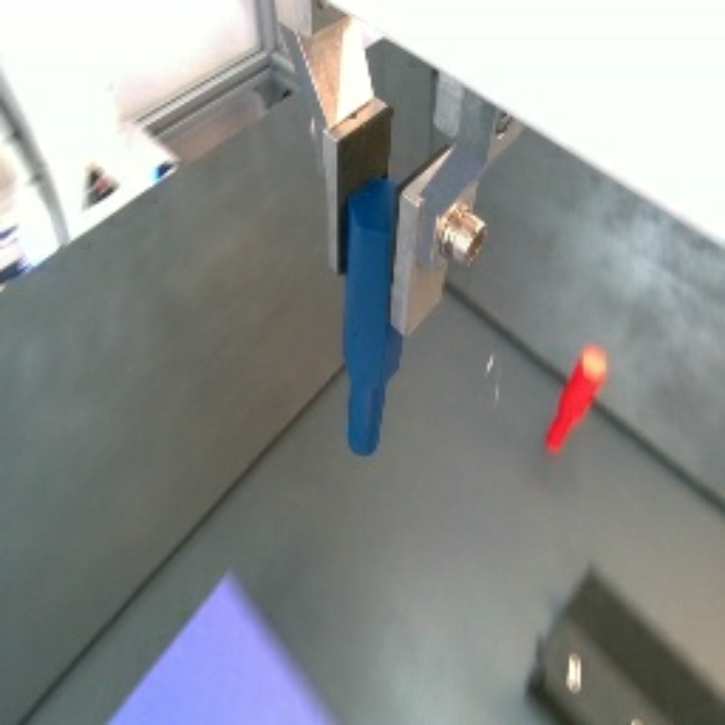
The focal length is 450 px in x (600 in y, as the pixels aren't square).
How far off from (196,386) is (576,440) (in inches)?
14.83

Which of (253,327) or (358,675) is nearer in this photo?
(358,675)

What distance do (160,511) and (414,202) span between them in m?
0.350

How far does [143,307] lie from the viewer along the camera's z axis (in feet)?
1.224

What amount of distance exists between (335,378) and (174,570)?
21.2cm

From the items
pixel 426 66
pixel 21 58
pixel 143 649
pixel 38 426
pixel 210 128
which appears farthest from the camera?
pixel 210 128

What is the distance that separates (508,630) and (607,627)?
0.247 ft

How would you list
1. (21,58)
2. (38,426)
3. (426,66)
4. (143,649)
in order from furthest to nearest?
(426,66)
(21,58)
(143,649)
(38,426)

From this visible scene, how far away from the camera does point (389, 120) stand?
0.462 feet

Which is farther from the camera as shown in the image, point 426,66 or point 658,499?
point 426,66

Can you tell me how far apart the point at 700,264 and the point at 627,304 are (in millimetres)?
66

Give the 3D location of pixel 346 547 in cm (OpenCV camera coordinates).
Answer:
(-0.6, 12.3, 40.0)

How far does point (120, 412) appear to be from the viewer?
0.364 metres

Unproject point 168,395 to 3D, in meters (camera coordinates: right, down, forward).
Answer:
(-0.161, 0.019, 0.385)

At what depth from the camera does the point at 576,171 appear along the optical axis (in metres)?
0.477

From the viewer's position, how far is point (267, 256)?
436mm

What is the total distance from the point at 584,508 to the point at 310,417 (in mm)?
276

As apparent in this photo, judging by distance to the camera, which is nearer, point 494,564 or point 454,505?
point 494,564

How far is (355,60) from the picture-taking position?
0.421 feet

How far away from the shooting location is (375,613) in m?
0.374

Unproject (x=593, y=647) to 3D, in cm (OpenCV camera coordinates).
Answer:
(19.3, 17.1, 35.4)

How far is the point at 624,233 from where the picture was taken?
0.454m

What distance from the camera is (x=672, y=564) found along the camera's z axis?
0.394 metres
